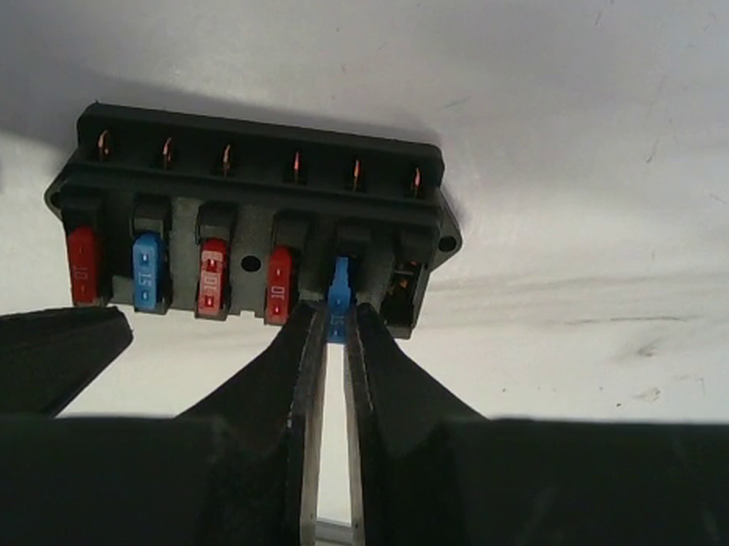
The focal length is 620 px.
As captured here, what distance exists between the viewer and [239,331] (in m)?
0.204

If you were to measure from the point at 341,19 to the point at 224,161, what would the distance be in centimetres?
4.5

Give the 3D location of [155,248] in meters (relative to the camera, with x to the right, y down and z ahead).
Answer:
(-0.048, -0.006, 0.138)

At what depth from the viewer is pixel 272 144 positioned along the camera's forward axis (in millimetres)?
153

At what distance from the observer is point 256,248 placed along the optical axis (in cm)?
14.7

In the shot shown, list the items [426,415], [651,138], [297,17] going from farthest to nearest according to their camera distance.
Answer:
[651,138], [297,17], [426,415]

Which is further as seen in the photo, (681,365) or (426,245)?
(681,365)

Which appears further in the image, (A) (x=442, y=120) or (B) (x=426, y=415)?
(A) (x=442, y=120)

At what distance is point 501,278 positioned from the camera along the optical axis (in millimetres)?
194

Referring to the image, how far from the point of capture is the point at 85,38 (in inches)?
5.64

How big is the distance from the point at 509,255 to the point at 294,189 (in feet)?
0.249

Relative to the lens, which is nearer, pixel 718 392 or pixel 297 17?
pixel 297 17

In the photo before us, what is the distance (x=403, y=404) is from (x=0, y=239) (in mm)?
149

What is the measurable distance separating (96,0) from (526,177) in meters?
0.119

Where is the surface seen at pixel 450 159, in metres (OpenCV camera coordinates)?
(0.023, -0.031, 0.168)

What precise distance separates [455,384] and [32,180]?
0.500 ft

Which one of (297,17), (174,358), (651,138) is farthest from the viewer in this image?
(174,358)

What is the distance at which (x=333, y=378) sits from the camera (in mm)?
223

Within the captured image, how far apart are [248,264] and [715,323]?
0.522ft

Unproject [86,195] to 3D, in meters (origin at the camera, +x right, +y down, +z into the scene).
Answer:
(-0.064, -0.018, 0.137)

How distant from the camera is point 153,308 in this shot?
147 millimetres

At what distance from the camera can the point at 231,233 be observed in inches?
5.61

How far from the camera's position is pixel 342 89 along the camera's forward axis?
0.154 m
